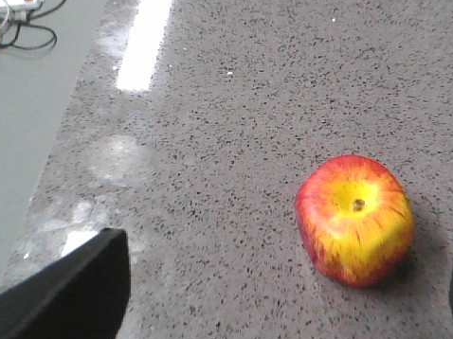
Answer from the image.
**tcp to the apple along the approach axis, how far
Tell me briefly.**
About 13.3 cm.

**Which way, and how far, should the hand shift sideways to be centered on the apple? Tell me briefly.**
Something like 3.5 cm right.

